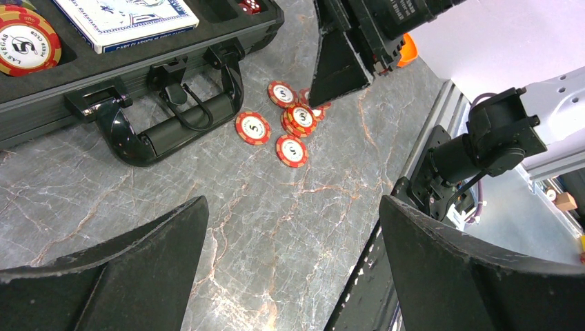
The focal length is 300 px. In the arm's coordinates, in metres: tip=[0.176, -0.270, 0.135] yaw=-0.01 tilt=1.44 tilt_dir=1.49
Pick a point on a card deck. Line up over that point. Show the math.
Card deck: pixel (127, 16)
Going straight down, the gripper lands at: (216, 257)
Error right in the image: about -0.109 m
Error up in the image: about 0.148 m
Image right, in the arm's axes = (cos(yaw), sin(yaw)) = (cos(-0.01), sin(-0.01)) = (1.000, -0.010)
Image up, in the arm's axes = (-sin(yaw), cos(yaw)) = (0.010, 1.000)
Move = error right * image right + error up * image up = -0.109 * (1.000, -0.010) + 0.148 * (0.010, 1.000) = (-0.108, 0.149) m
Goal = tip + move = (0.176, -0.270) + (-0.108, 0.149) = (0.068, -0.121) m
Length of the move = sqrt((-0.108)^2 + 0.149^2) = 0.184 m
Already lined up (within 0.02 m)? 0.184 >= 0.02, so no
